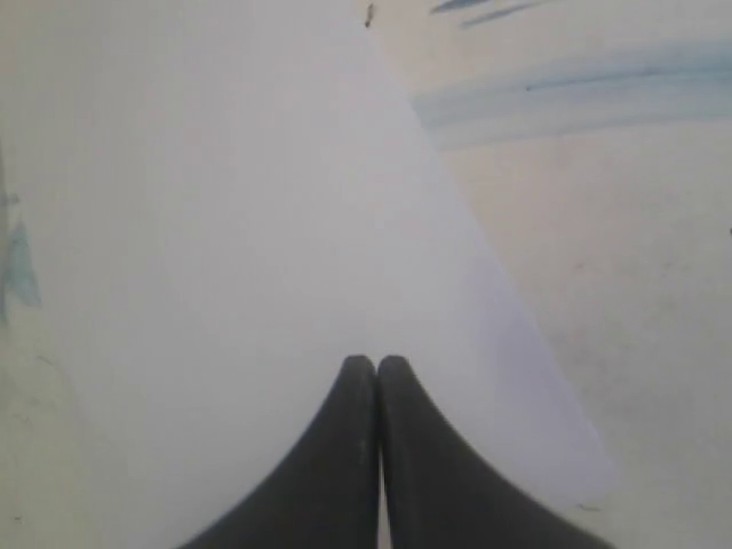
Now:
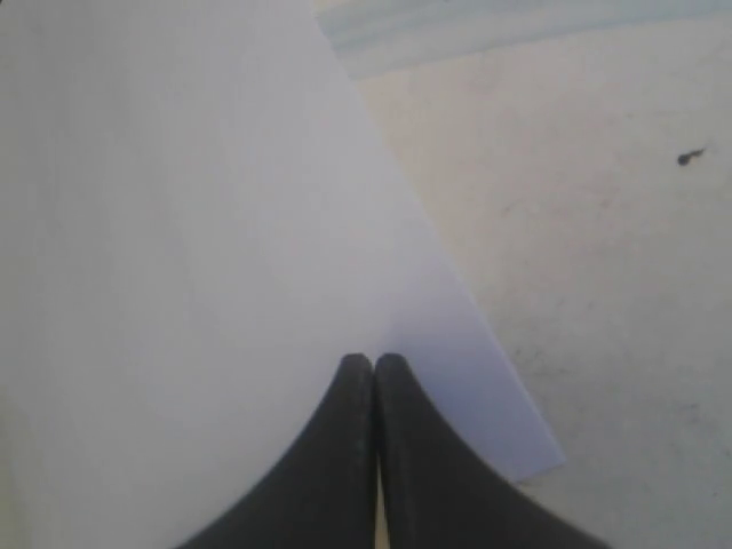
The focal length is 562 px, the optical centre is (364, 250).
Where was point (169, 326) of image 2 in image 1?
[282, 368]
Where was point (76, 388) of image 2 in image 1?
[189, 420]
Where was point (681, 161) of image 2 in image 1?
out of view
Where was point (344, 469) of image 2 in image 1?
on the gripper
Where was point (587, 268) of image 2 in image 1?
[669, 334]
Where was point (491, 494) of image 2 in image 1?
on the gripper
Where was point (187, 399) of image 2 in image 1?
[295, 434]
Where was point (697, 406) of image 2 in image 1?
out of view
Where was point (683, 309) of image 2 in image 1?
out of view
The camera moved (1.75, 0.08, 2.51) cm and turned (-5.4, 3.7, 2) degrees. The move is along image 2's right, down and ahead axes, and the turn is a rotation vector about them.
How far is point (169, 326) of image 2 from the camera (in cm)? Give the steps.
Match in image 1: (282, 368)
Lens distortion: small
With the camera's turn undone = (282, 368) rotated by (5.4, -3.7, -2) degrees = (249, 318)
Parallax in x = 249 - 169 = 80 px
Pixels from centre = 249 - 364 = -115 px
Depth = (focal length × move right - pixels from centre × move ahead) / parallax = (562 × 1.75 - (-115) × 2.51) / 80 = (983.5 - (-288.65)) / 80 = 1272.15 / 80 = 15.9 cm
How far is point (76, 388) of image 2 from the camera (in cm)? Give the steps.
Match in image 1: (189, 420)
Lens distortion: small
With the camera's turn undone = (189, 420) rotated by (5.4, -3.7, -2) degrees = (158, 373)
Parallax in x = 158 - 76 = 82 px
Pixels from centre = 158 - 364 = -206 px
Depth = (focal length × move right - pixels from centre × move ahead) / parallax = (562 × 1.75 - (-206) × 2.51) / 82 = (983.5 - (-517.06)) / 82 = 1500.56 / 82 = 18.3 cm
